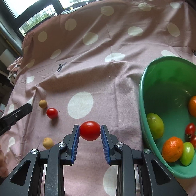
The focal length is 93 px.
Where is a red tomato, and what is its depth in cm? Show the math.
Position in the image: (90, 131)
Edges: (89, 120), (89, 141)
Size in the image = 141 - 120 = 21 px
True size: about 2.8 cm
Distance = focal length * true size / size in the image = 93 * 2.8 / 21 = 12.4 cm
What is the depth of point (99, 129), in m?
0.12
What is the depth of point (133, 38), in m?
0.27
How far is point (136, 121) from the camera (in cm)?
13.0
